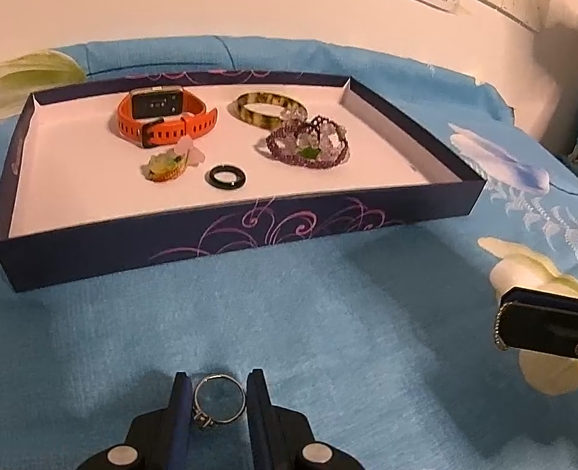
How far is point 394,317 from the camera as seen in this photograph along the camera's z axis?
17.3 cm

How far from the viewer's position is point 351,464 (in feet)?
0.235

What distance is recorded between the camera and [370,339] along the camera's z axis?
6.28 inches

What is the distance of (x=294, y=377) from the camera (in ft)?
0.452

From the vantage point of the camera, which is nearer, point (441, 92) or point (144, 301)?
point (144, 301)

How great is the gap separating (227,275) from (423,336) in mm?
98

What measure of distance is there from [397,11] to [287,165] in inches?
13.60

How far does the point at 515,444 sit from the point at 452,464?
0.137 feet

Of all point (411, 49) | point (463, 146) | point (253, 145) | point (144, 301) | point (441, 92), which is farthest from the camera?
point (441, 92)

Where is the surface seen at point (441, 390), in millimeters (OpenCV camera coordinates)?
(70, 64, 147)

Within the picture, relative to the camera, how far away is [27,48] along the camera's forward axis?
271 mm

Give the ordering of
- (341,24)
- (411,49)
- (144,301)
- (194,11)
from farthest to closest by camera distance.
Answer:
(411,49) > (341,24) > (194,11) > (144,301)

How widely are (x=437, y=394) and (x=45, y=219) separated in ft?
0.694

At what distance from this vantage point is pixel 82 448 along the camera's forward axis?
0.096 m

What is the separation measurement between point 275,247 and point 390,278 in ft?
0.204

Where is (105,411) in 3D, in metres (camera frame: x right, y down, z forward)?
(-0.062, 0.061, 0.108)

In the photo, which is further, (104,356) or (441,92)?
(441,92)

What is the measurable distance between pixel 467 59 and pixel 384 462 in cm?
61.5

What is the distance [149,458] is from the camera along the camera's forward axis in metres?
0.071

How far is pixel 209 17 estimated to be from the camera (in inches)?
13.59

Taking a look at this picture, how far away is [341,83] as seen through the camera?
359mm

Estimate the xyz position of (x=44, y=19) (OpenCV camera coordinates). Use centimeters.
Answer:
(-21.8, -22.1, 26.4)

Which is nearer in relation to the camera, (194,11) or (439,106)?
(194,11)
